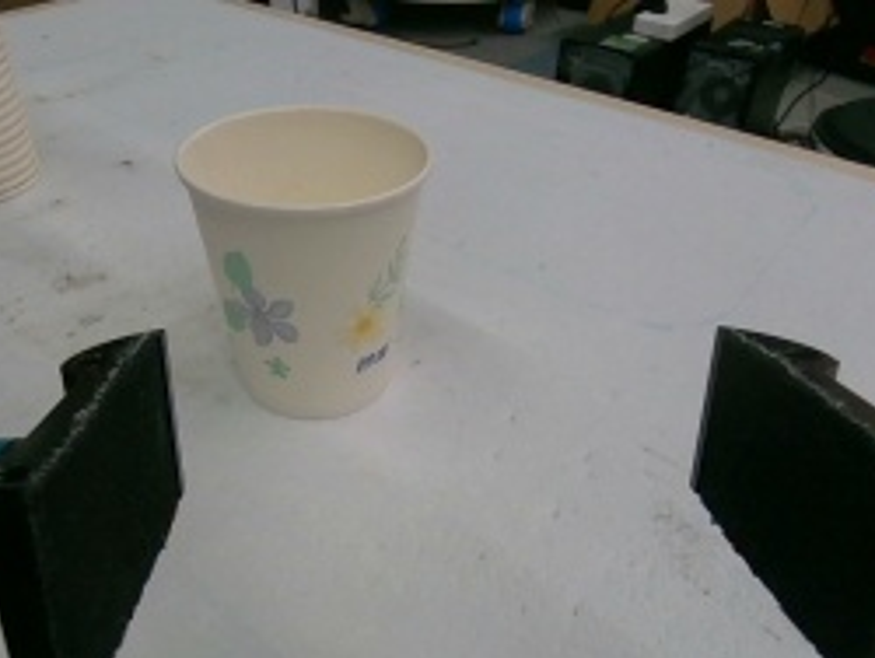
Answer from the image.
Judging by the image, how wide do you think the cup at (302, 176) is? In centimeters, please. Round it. Approximately 6 centimeters
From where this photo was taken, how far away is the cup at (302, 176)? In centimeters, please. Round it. Approximately 25 centimeters
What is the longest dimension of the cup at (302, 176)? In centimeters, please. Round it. Approximately 10 centimeters
